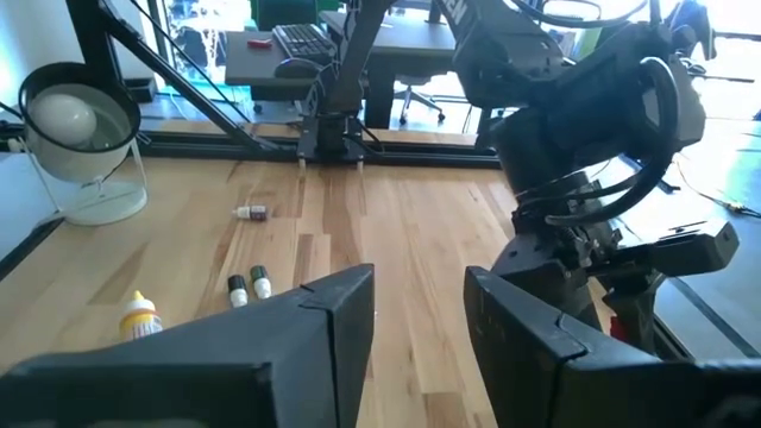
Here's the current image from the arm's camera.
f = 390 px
<question>What is the projected distance from the fingertips to the bottle at [140, 321] along the approach direction?
[A] 0.35m
[B] 0.20m</question>
<answer>[B] 0.20m</answer>
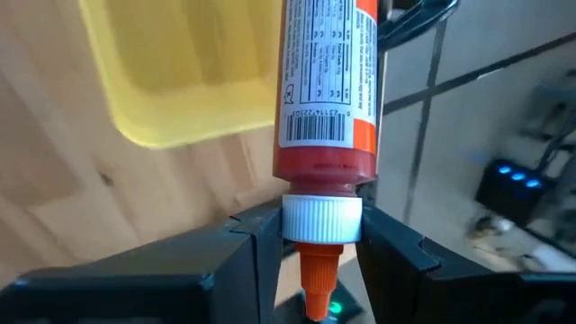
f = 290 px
<question>What is the projected distance from the fingertips to the yellow tray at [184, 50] along the approach direction?
[A] 0.18m
[B] 0.11m</question>
<answer>[B] 0.11m</answer>
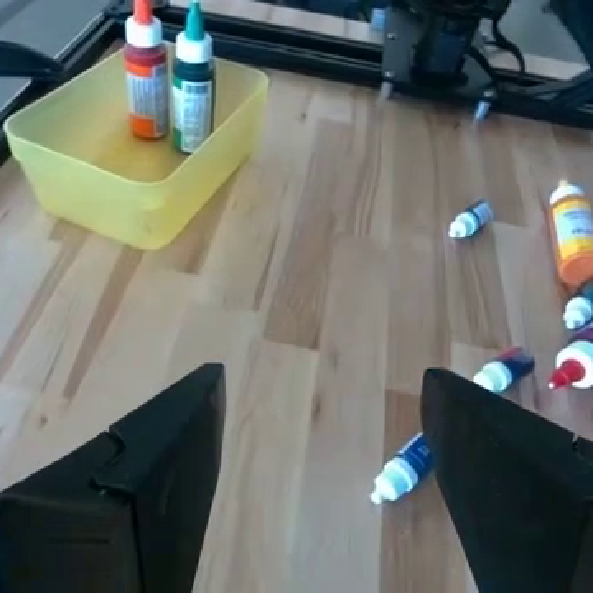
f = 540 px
<question>What is the projected distance from the fingertips to the red-orange bottle at [144, 48] along the approach direction?
[A] 0.11m
[B] 0.20m
[C] 0.37m</question>
<answer>[C] 0.37m</answer>
